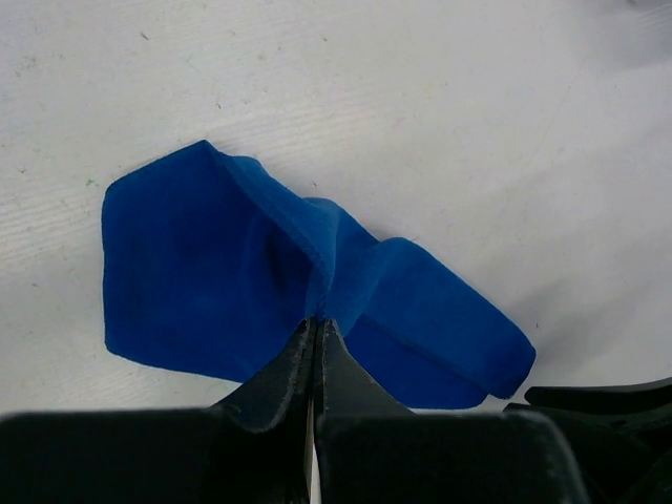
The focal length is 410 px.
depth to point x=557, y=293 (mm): 345
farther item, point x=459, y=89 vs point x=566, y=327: point x=566, y=327
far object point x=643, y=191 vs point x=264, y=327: point x=643, y=191
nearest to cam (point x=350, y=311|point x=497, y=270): point x=350, y=311
